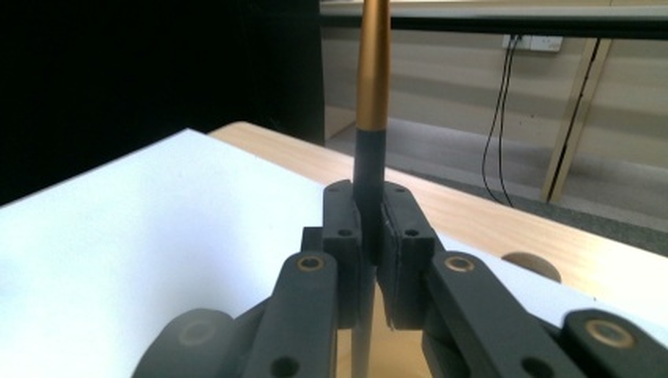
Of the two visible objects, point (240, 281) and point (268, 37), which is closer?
point (240, 281)

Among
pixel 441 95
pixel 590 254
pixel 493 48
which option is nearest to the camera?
pixel 590 254

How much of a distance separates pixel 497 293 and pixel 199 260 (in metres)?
0.305

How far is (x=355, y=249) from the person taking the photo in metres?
0.078

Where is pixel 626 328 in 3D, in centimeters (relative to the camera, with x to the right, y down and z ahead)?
(4.7, 2.3, 5.4)

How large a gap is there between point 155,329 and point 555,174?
1.410 meters

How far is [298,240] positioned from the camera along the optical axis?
0.331m

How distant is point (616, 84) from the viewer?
103.6cm

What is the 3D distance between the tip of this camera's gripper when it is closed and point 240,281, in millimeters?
215

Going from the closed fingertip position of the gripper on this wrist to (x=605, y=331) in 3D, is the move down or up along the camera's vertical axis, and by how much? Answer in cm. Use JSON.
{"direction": "down", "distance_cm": 1.7}

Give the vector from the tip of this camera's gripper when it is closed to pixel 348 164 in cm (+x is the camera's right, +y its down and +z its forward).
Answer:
(1.3, -3.9, 36.8)

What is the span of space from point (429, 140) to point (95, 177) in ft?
4.781

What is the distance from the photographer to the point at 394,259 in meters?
0.079

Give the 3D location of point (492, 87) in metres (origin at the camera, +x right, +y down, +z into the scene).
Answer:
(0.576, -0.364, 1.234)

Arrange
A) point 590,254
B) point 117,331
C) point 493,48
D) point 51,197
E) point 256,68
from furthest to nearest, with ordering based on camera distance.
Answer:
point 493,48
point 256,68
point 51,197
point 590,254
point 117,331

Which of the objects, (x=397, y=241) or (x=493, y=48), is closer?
(x=397, y=241)

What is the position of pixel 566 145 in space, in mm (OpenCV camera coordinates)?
(820, -148, 1194)

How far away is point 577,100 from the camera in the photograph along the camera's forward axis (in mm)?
1112

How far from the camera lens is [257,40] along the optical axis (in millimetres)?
1059

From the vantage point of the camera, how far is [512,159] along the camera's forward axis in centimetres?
141.2

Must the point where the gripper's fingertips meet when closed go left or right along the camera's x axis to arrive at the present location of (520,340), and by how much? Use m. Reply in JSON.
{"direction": "right", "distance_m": 0.019}

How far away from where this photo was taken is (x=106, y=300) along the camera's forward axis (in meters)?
0.290

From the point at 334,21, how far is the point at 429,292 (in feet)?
3.919

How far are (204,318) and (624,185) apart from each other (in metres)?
1.726

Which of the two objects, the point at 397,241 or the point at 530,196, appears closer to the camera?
the point at 397,241

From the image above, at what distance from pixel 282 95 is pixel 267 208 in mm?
908

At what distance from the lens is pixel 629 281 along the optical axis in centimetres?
28.0
